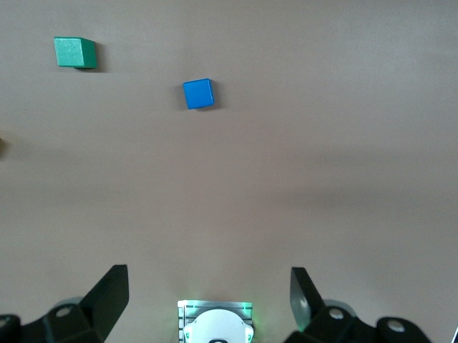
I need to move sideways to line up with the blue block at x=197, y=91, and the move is 4.7 cm to the left.
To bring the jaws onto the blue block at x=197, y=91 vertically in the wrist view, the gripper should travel 17.0 cm up.
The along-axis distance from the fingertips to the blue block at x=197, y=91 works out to 37.5 cm.
